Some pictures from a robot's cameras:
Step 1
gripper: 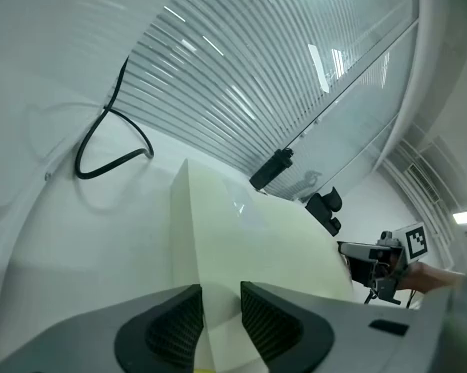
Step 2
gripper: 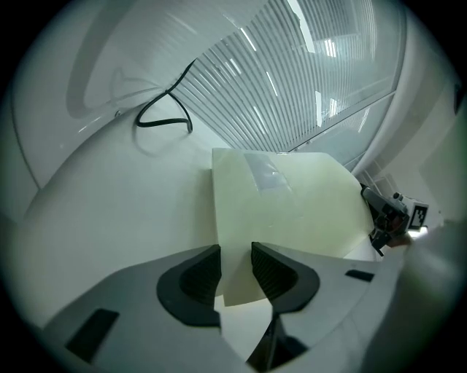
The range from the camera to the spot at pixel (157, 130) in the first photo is 0.374 m.
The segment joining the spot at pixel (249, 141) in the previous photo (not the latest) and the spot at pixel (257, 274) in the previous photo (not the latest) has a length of 0.538 m.
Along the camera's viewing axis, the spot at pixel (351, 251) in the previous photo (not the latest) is 0.243 m out.
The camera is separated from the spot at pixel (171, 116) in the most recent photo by 0.219 m.
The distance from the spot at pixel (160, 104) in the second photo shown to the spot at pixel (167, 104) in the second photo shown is 0.031 m.
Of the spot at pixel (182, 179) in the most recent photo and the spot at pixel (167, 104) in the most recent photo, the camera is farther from the spot at pixel (167, 104) in the most recent photo.
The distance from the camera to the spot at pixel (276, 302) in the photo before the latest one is 0.070 m.
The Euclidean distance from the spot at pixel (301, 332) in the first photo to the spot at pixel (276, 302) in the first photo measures 0.027 m.
